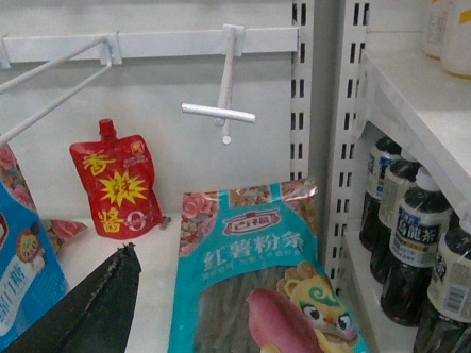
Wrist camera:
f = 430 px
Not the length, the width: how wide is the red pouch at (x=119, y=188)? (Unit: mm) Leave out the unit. 94
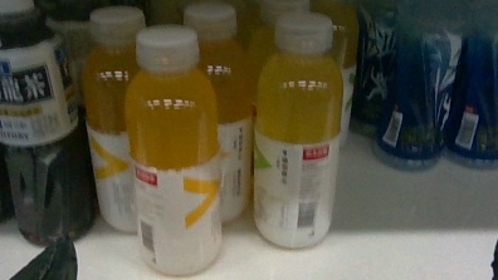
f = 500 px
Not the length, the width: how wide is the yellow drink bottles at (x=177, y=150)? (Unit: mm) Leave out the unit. 60
